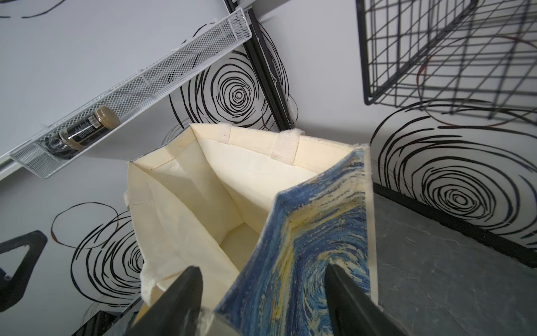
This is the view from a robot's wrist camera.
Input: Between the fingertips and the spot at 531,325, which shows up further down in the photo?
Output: the spot at 531,325
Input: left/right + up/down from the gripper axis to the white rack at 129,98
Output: 249mm to the left, 39mm up
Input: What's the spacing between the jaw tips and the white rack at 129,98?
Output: roughly 391mm
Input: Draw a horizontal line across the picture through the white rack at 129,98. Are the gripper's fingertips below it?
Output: yes
